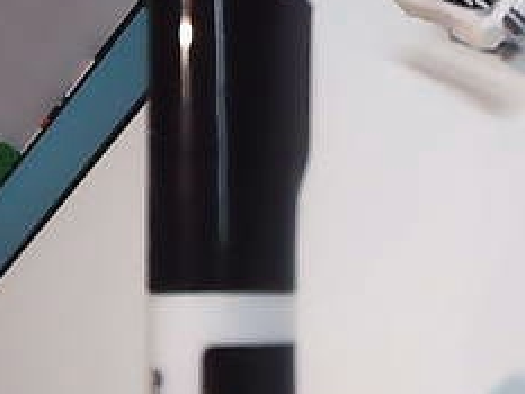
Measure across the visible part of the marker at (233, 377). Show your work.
Actual size ≈ 1.4 cm
Endpoints: (151, 376), (290, 378)
Size in the image = √((290 − 151)² + (378 − 376)²) = 139 px
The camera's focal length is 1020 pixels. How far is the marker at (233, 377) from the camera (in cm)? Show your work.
Distance = focal length × actual size ÷ size in the image = 1020 × 1.4 ÷ 139 = 10.3 cm
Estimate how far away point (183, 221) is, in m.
0.098
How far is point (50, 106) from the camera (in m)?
2.405
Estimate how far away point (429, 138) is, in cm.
40.2
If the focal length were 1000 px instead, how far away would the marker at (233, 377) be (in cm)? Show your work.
Distance = focal length × actual size ÷ size in the image = 1000 × 1.4 ÷ 139 = 10.1 cm
